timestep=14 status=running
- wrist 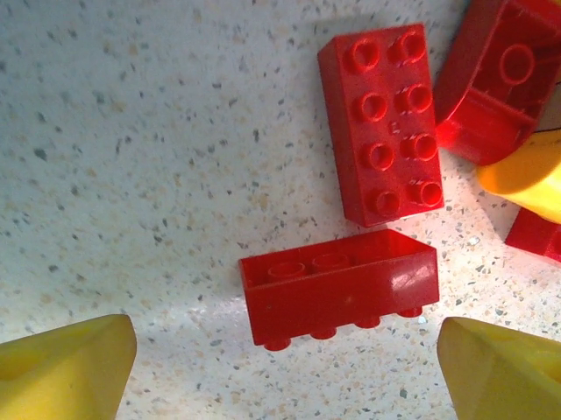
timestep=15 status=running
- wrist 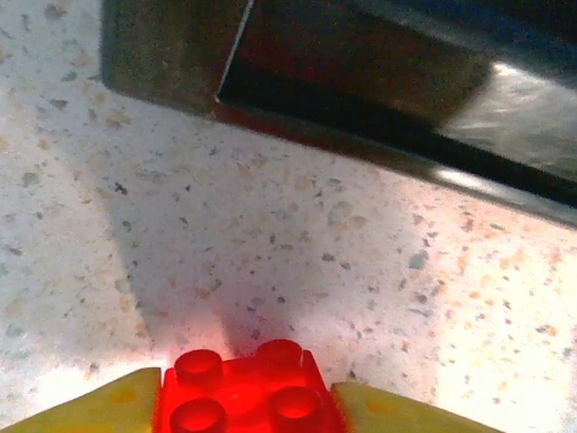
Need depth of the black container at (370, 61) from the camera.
About 0.059 m
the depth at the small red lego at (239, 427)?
About 0.079 m
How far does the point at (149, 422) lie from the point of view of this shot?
About 0.069 m
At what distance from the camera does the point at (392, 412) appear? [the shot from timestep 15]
About 0.074 m
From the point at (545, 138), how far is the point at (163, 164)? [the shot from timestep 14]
About 0.131 m
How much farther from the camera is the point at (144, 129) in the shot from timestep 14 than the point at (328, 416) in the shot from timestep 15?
0.043 m
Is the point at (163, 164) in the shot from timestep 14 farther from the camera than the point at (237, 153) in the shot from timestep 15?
Yes
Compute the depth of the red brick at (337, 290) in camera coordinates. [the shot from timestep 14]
About 0.107 m
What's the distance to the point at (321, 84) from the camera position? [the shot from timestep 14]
About 0.126 m
